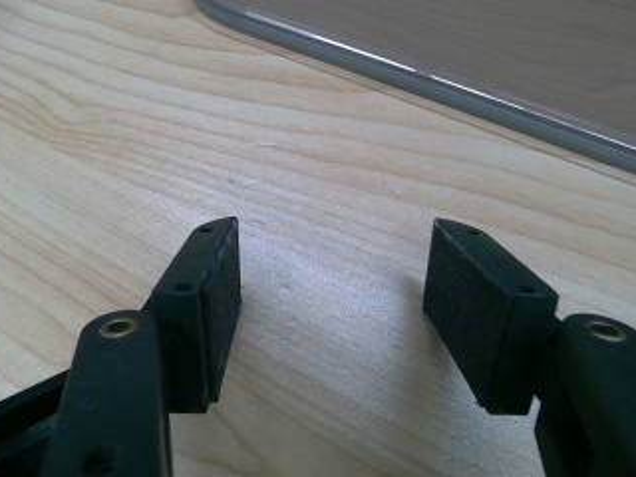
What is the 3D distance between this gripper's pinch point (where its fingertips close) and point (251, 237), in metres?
0.023

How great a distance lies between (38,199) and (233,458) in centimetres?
9.0

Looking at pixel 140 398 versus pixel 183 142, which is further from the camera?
pixel 183 142

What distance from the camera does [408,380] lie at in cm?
10.0

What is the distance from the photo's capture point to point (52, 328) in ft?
0.334

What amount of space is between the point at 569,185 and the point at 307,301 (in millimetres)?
85

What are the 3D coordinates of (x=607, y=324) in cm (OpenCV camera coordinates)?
(4.4, 1.3, 6.8)

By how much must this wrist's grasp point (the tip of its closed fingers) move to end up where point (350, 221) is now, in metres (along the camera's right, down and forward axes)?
(0.005, -0.011, 0.008)

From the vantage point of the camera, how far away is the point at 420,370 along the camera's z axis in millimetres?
101

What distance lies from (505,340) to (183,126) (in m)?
0.111

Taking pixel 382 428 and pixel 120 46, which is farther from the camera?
pixel 120 46

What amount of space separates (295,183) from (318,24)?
0.239 feet

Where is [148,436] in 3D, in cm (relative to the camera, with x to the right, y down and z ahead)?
(-1.8, 2.1, 4.4)

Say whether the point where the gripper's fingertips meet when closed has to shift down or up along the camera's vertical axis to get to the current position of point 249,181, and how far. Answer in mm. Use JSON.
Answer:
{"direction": "up", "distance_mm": 23}

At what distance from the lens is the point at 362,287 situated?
0.364 feet

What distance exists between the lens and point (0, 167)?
125mm

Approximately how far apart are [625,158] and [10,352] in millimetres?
177

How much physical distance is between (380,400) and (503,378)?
1.28 inches

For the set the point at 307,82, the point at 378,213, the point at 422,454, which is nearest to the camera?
the point at 422,454

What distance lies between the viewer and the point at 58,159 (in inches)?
5.01

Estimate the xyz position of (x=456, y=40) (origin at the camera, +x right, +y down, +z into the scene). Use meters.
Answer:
(0.050, -0.072, 0.159)

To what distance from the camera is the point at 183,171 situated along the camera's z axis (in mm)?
127

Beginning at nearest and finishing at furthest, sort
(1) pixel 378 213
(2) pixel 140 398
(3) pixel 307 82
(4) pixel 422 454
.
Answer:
(2) pixel 140 398 → (4) pixel 422 454 → (1) pixel 378 213 → (3) pixel 307 82

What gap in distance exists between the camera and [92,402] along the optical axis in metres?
0.047

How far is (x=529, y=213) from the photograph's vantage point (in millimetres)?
124

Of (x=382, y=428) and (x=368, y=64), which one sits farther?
(x=368, y=64)

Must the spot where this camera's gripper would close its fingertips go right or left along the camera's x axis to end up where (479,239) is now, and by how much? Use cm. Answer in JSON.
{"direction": "right", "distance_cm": 2.8}
